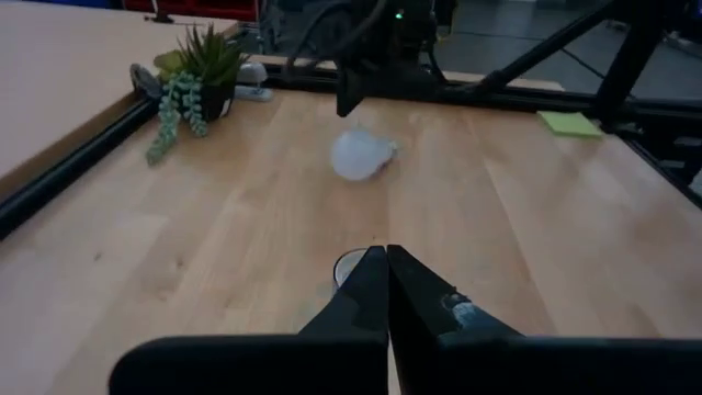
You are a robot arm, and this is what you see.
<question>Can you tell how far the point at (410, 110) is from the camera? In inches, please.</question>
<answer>22.7 inches</answer>
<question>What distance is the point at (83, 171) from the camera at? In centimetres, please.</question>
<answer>38.1 centimetres</answer>
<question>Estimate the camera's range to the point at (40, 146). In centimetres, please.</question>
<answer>40.6 centimetres</answer>
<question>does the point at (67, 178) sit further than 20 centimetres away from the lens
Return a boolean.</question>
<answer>true</answer>
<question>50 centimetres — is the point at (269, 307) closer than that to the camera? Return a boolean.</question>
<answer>true</answer>
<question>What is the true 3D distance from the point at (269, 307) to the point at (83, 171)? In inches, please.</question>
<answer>10.9 inches</answer>
